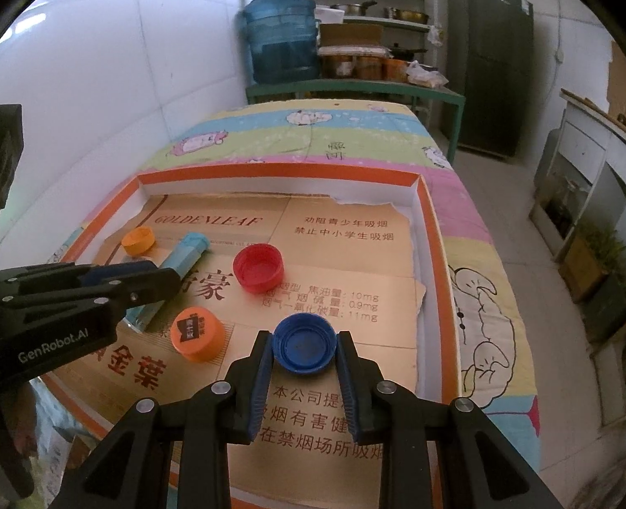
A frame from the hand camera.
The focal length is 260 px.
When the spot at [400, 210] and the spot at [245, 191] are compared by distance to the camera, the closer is the spot at [400, 210].
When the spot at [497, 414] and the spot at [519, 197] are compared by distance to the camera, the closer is the spot at [497, 414].
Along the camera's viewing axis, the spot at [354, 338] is 13.0 centimeters out.
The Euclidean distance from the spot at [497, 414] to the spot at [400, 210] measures 16.6 centimeters.
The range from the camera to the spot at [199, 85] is 52.0 centimeters.
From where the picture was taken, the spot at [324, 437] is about 9.6 centimeters away.
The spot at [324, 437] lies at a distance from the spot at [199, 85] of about 74.2 centimeters.
